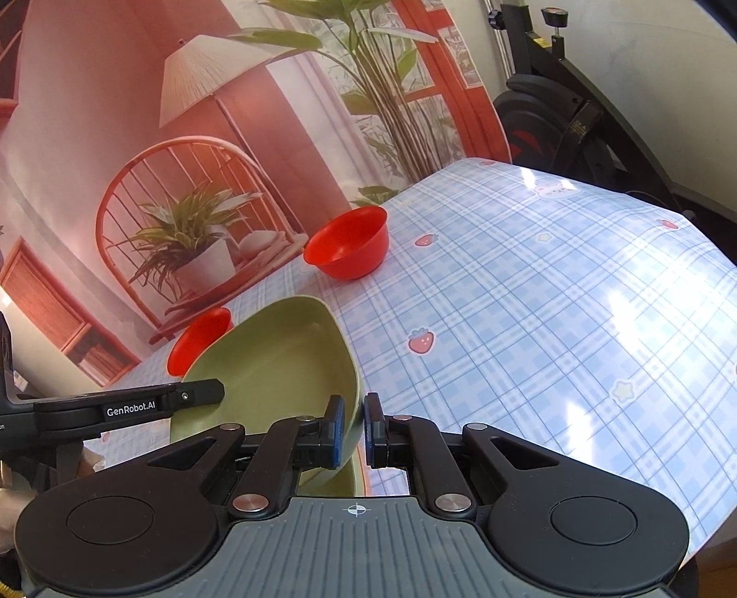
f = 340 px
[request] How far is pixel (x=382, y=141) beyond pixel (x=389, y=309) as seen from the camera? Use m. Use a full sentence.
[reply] Pixel (x=382, y=141) is more remote from the camera than pixel (x=389, y=309) by 0.270 m.
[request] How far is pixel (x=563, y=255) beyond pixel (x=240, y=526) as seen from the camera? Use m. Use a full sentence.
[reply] Pixel (x=563, y=255) is more remote from the camera than pixel (x=240, y=526) by 0.235 m.
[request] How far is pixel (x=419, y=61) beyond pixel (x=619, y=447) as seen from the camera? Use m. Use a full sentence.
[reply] Pixel (x=419, y=61) is more remote from the camera than pixel (x=619, y=447) by 0.367 m.
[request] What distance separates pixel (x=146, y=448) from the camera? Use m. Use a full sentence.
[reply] In this image, the depth of pixel (x=146, y=448) is roughly 0.393 m.
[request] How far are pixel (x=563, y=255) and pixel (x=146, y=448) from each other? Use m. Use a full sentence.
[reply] The straight-line distance between pixel (x=563, y=255) and pixel (x=146, y=448) is 0.556 m.
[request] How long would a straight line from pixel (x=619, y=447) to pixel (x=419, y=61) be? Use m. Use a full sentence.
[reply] Taking depth into account, pixel (x=619, y=447) and pixel (x=419, y=61) are 0.696 m apart.
